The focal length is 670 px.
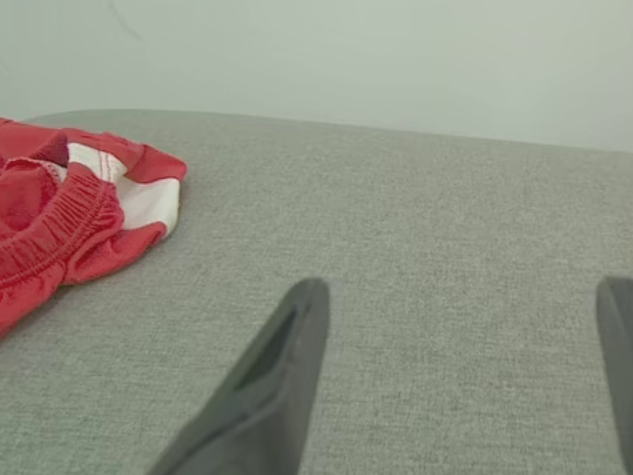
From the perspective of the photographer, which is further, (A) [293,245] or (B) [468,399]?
(A) [293,245]

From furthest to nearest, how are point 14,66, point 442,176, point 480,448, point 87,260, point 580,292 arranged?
point 14,66 > point 442,176 > point 87,260 > point 580,292 > point 480,448

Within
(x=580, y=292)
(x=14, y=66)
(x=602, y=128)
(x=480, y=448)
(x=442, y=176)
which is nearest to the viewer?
(x=480, y=448)

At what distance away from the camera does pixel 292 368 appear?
90 millimetres

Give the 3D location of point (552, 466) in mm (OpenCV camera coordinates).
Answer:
(76, 74, 203)

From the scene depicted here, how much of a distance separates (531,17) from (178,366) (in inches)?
18.21

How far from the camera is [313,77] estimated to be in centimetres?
64.0

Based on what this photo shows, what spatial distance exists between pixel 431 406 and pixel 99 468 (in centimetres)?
10.8

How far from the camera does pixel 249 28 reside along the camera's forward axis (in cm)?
63.2

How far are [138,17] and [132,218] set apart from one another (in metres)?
0.372

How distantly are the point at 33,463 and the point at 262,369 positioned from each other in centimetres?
16.7

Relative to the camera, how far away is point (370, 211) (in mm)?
346

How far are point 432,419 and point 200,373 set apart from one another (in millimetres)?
86

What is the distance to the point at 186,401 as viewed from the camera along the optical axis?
24.1 cm

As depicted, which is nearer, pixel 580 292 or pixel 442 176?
pixel 580 292

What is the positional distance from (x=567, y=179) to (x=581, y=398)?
0.191 metres

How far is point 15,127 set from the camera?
40.6cm

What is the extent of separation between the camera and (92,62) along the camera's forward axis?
2.233ft

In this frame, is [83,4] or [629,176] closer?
[629,176]

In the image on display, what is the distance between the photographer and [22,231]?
286 millimetres

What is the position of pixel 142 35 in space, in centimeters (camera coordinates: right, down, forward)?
(-15.2, -18.3, 65.7)

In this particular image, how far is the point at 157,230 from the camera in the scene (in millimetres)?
320

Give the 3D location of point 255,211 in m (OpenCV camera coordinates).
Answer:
(-0.029, -0.013, 0.351)
